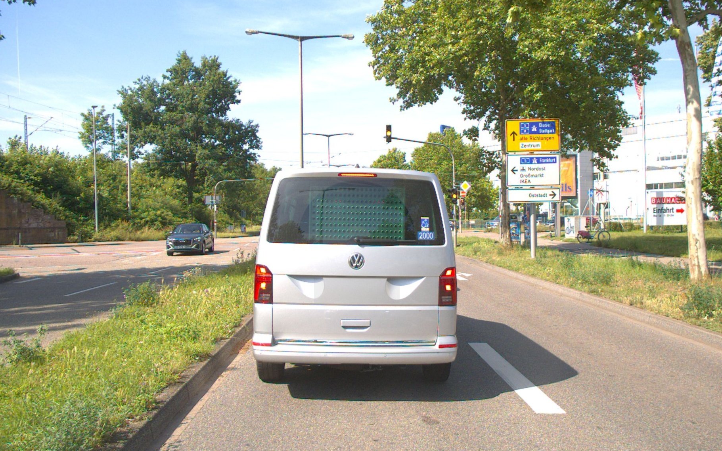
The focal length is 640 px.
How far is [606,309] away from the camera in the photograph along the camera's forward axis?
1156 cm

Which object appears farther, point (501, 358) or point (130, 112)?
point (130, 112)

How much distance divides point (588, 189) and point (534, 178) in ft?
99.0

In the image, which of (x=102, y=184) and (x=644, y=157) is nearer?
(x=644, y=157)

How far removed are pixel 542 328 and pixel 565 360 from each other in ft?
6.99

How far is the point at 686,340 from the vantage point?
846 cm

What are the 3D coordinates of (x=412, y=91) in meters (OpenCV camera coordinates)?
(1.97, -4.91, 24.60)

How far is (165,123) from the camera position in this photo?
79706mm

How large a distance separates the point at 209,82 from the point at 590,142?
6216 cm

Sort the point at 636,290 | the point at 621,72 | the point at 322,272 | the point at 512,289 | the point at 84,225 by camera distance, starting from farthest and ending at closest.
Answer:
the point at 84,225 > the point at 621,72 > the point at 512,289 > the point at 636,290 > the point at 322,272

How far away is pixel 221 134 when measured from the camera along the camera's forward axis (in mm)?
76223

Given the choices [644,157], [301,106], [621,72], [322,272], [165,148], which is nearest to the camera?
[322,272]

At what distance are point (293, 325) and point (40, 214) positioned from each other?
48.6 meters

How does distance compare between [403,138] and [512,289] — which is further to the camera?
[403,138]

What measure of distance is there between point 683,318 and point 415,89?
1655cm

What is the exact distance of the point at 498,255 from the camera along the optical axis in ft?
82.1

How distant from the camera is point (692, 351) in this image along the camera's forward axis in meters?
7.78

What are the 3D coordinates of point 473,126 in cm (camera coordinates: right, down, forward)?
(490, -409, 2762)

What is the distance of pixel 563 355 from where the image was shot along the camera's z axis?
24.5ft

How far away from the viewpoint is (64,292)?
15.4 m

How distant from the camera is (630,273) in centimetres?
1633

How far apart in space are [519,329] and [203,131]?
231 ft

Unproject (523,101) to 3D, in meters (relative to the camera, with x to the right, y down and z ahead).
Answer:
(6.63, -4.83, 26.01)
